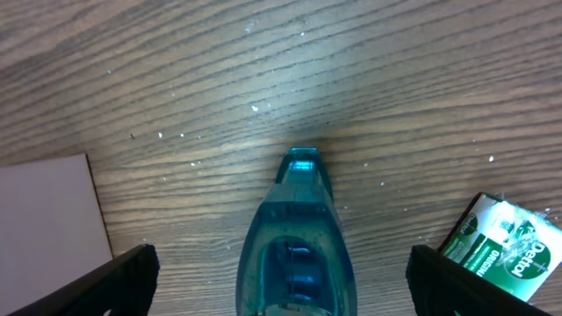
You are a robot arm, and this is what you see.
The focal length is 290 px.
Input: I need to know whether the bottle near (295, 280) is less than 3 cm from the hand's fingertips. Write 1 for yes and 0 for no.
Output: 1
